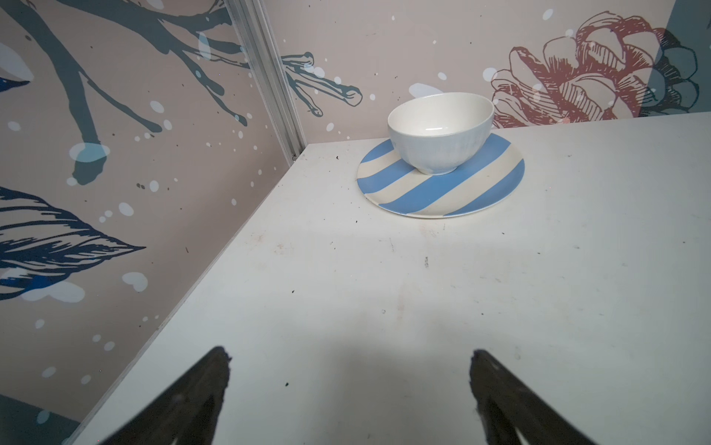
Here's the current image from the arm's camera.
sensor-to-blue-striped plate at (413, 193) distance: 29.7 centimeters
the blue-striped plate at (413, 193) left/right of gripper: right
